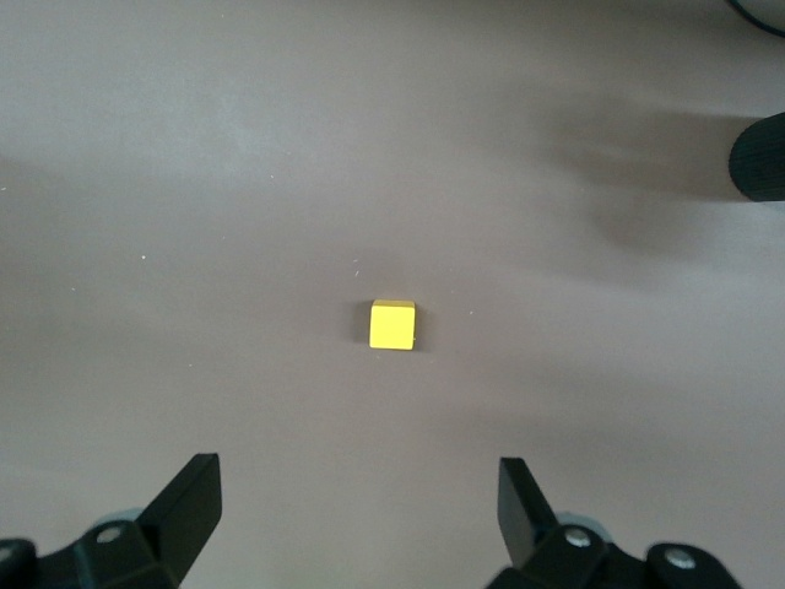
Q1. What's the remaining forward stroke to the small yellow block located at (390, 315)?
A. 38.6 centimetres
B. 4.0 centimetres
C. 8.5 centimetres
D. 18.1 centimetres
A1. A. 38.6 centimetres

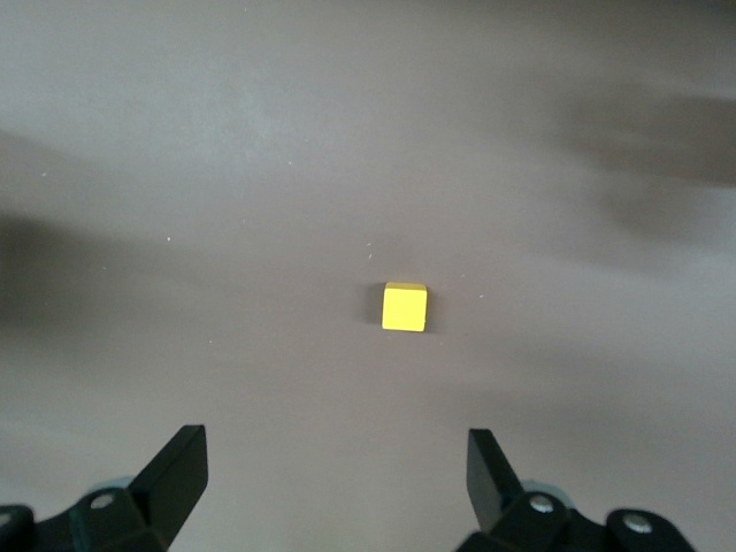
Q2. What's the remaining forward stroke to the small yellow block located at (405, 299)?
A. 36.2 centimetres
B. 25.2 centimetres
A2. A. 36.2 centimetres

